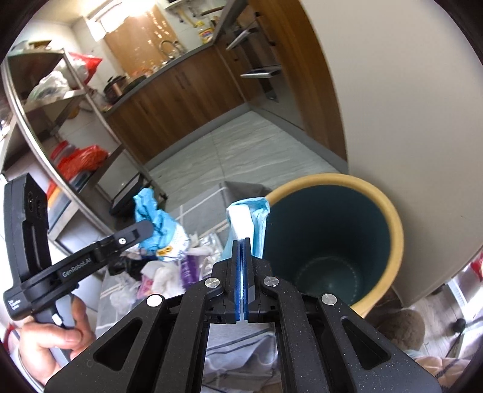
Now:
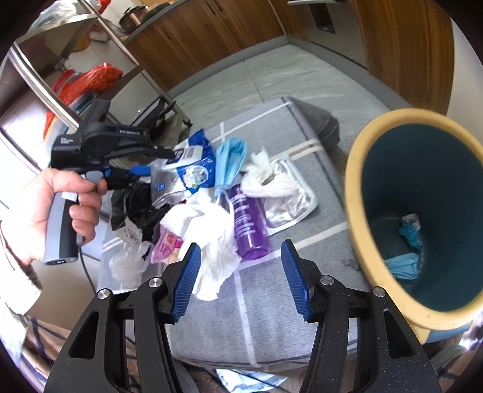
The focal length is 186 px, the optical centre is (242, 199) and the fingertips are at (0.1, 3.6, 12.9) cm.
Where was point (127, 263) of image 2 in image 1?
[122, 299]
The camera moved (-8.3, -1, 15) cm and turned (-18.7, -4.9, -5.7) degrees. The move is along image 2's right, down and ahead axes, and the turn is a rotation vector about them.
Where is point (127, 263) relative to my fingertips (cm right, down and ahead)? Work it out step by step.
Same point in image 1: (122, 299)
Lens distortion: too large to triangulate
Estimated depth: about 23.6 cm
Right of the camera: about -17.7 cm
Down from the camera: about 9.8 cm
From the fingertips = (right, down, depth) - fingertips = (-17.7, 9.8, 23.6) - (0.1, 3.6, 12.9) = (-17.8, 6.2, 10.7) cm
Between the fingers? no
